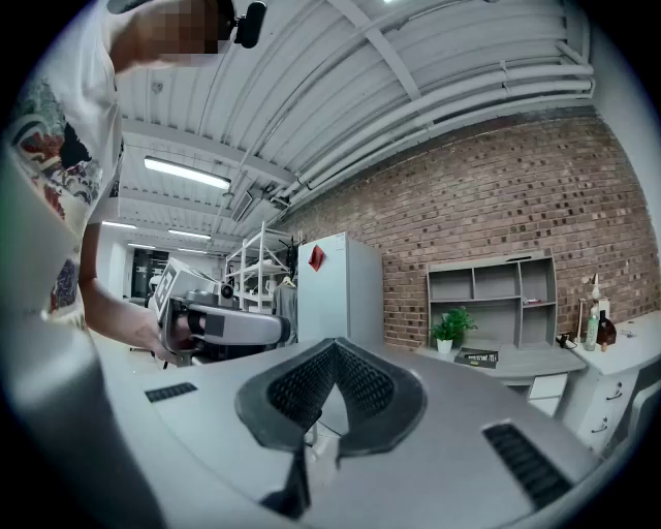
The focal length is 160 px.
Q1. Report the depth value at the surface at column 248, row 174.
A1. 212 cm

Q2. Does the surface at column 440, row 339 appear deeper in the image than the surface at column 442, row 245? True or false?
A2. false

Q3. Camera distance of the surface at column 351, row 258?
A3. 104 cm

Q4. Could you estimate how far the surface at column 343, row 170 is from the camera?
A4. 166 cm

Q5. From where the camera stands, is the surface at column 400, row 245 or the surface at column 331, row 144 closer?
A5. the surface at column 400, row 245

Q6. How far apart are the surface at column 343, row 170 and the surface at column 248, row 174 in real space, point to point?
A6. 158 cm

Q7. Measure the surface at column 331, row 144 to the surface at column 351, row 258, straight line.
A7. 162 cm

